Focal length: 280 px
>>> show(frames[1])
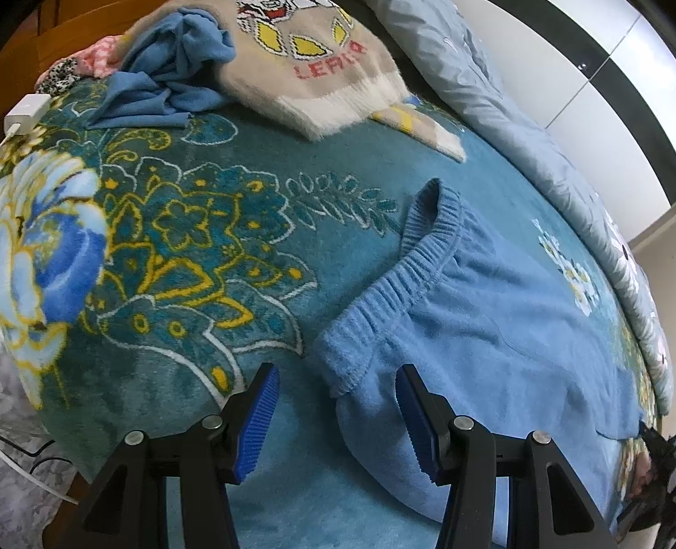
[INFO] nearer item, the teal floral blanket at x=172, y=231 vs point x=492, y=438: Point x=492, y=438
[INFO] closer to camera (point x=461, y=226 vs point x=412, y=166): Point x=461, y=226
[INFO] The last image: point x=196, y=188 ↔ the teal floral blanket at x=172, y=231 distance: 4.1 centimetres
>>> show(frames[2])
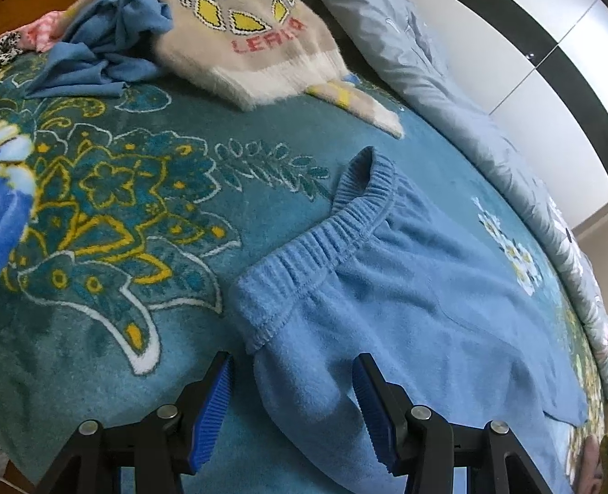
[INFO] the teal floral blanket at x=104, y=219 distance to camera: 12.3 centimetres
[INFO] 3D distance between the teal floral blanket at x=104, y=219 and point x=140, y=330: 6.6 centimetres
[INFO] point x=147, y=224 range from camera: 13.3 centimetres
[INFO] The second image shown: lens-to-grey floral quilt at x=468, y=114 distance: 53.1 centimetres
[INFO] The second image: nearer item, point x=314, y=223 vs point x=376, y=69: Point x=314, y=223
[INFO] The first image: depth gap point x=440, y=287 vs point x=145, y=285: 4.0 centimetres
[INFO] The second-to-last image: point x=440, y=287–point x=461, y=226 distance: 6.8 centimetres
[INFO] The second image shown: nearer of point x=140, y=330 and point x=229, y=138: Point x=140, y=330
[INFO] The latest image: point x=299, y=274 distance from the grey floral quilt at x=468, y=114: 66.2 centimetres
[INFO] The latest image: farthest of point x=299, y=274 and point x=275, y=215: Point x=275, y=215
